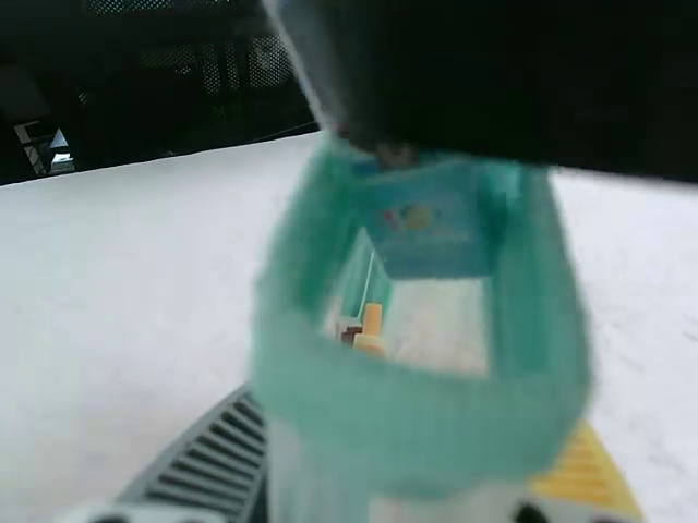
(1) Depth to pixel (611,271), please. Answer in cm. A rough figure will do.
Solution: 37 cm or so.
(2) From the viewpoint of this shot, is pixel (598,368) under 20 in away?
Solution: Yes
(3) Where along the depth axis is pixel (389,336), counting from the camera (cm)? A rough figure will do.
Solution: Pixel (389,336) sits about 29 cm away.
